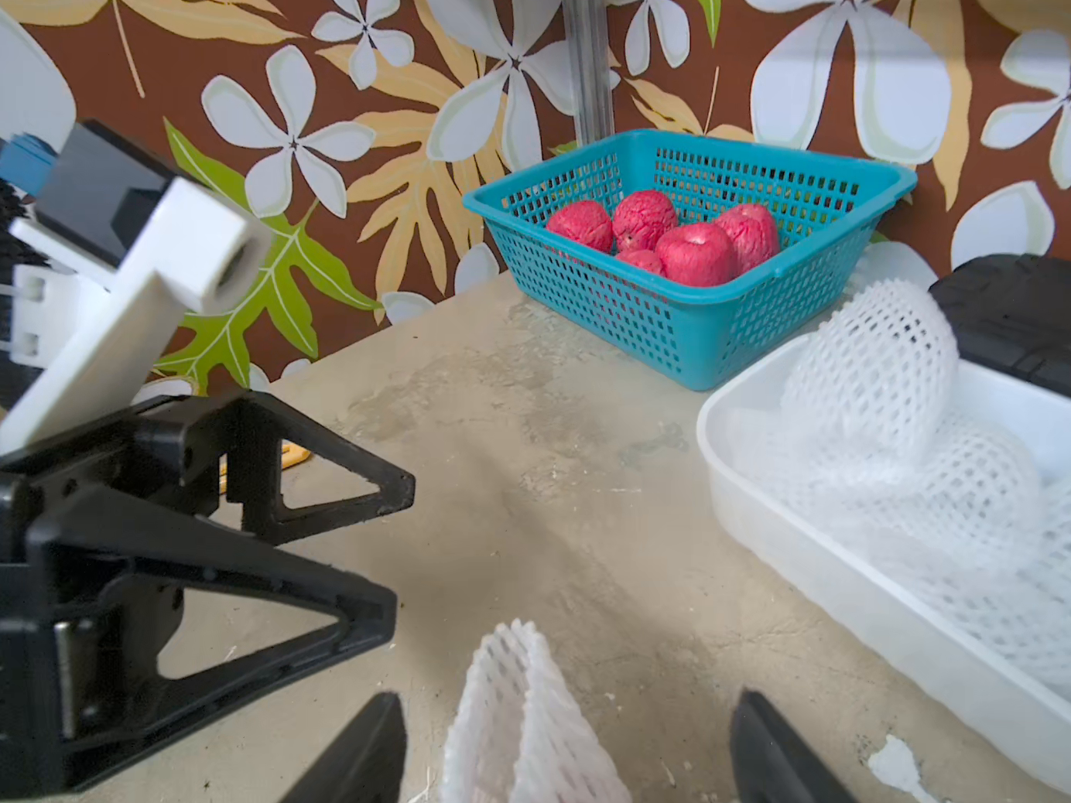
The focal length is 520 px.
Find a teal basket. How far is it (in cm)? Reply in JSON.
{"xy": [694, 331], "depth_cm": 36.7}
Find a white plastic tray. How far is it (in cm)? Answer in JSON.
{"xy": [1045, 733], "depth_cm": 18.5}
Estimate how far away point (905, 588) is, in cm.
21.3
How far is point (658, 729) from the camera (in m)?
0.25
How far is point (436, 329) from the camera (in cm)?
56.7
